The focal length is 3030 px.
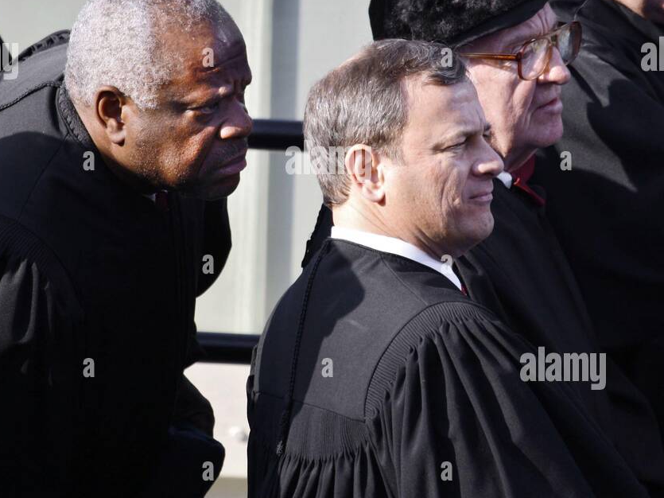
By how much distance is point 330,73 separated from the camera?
550 cm

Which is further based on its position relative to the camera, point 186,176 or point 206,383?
point 206,383

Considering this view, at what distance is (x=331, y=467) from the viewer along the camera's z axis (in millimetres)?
4987

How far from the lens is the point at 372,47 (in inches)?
215

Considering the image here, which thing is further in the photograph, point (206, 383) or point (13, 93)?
point (206, 383)

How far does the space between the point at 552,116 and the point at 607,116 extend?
429mm

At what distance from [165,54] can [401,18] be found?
2.75ft

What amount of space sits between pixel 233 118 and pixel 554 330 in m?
0.83

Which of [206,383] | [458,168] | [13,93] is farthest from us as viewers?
[206,383]

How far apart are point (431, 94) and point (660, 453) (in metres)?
1.46

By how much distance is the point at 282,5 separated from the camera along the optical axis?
9.84m

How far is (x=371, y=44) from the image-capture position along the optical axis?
218 inches

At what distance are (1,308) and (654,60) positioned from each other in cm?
205

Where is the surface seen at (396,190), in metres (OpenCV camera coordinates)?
(0.11, -0.10, 5.24)

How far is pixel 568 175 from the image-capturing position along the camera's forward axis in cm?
670

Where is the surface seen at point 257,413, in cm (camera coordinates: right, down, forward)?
(-13, 29, 539)

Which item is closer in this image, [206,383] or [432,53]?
[432,53]

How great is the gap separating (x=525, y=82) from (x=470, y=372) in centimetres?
137

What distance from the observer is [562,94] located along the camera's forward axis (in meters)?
6.73

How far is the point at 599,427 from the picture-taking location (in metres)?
5.87

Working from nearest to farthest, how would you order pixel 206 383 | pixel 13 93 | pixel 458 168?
1. pixel 458 168
2. pixel 13 93
3. pixel 206 383

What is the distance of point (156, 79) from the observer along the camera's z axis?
18.5 feet

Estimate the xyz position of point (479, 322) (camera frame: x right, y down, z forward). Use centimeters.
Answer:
(25, 12, 503)
